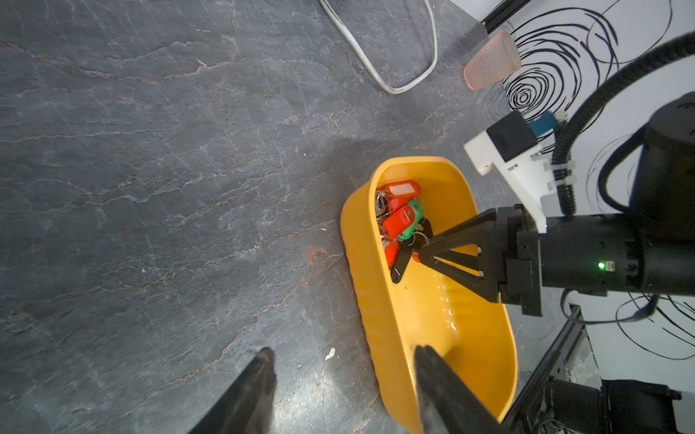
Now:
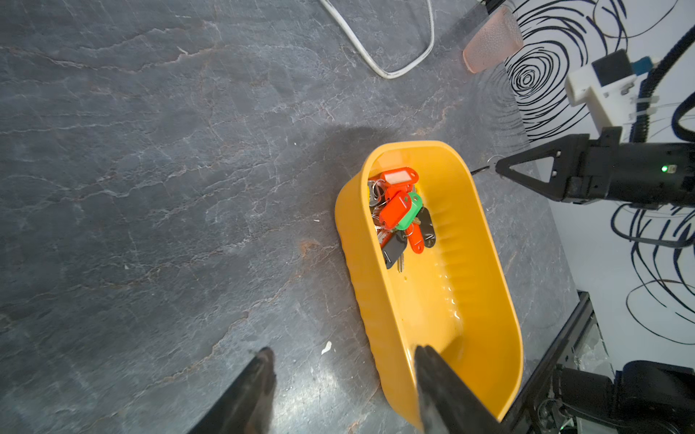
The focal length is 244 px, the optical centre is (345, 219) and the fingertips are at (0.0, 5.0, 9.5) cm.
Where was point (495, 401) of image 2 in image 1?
[492, 405]
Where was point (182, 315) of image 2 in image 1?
[195, 318]
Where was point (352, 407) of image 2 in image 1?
[353, 413]
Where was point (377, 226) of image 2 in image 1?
[381, 234]
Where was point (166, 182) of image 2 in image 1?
[183, 189]
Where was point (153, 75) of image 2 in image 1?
[174, 86]
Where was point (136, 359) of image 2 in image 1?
[150, 361]
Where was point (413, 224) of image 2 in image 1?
[414, 234]
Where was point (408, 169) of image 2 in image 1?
[412, 182]
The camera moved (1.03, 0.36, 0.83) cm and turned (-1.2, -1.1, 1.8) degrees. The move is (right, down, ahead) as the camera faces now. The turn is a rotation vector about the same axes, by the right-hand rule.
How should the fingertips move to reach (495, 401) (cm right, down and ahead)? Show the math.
Same point in image 1: (492, 405)
Lens distortion: small
Without the rotation = (492, 405) rotated by (1.2, 1.1, -1.8) degrees = (502, 394)
Shift in x = 502 − 495 = 7 px, too small to triangulate
Estimated depth ≈ 22.8 cm
Right of the camera ≈ 14.1 cm
Down from the camera ≈ 16.1 cm
Offset = (right, down, depth) − fingertips = (14.1, 16.1, 22.8) − (0.0, 5.0, 9.5) = (14.1, 11.1, 13.3) cm
Would the fingertips close on that exact spot? no
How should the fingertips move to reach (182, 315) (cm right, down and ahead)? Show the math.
Same point in image 1: (195, 318)
Lens distortion: small
Without the rotation = (195, 318) rotated by (1.2, 1.1, -1.8) degrees = (206, 316)
Shift in x = 206 − 182 = 24 px
Pixels from centre = 206 − 345 = -139 px
Depth = (focal length × move right − pixels from centre × move ahead) / shift = (244 × 1.03 − (-139) × 0.83) / 24 = (251.32 − (-115.37)) / 24 = 366.69 / 24 = 15.3 cm
Right of the camera ≈ -10.3 cm
Down from the camera ≈ 5.6 cm
Offset = (right, down, depth) − fingertips = (-10.3, 5.6, 15.3) − (0.0, 5.0, 9.5) = (-10.3, 0.6, 5.8) cm
Would the fingertips close on that exact spot? no
